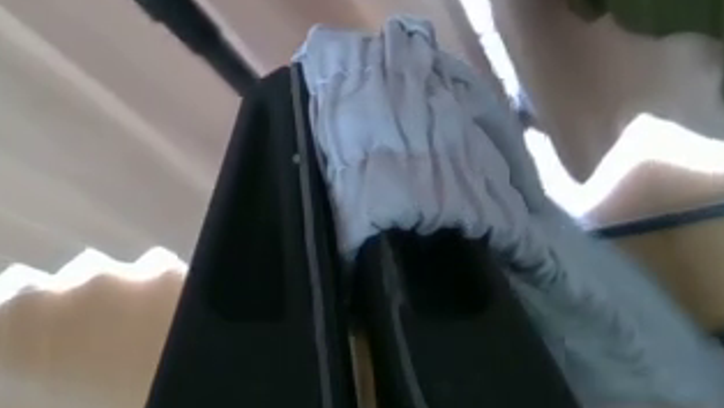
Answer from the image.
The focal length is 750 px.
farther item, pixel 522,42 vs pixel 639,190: pixel 639,190
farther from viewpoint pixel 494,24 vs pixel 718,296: pixel 718,296
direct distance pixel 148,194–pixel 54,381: 55.2 cm
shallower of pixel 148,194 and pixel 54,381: pixel 148,194
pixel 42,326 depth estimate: 147.0 cm
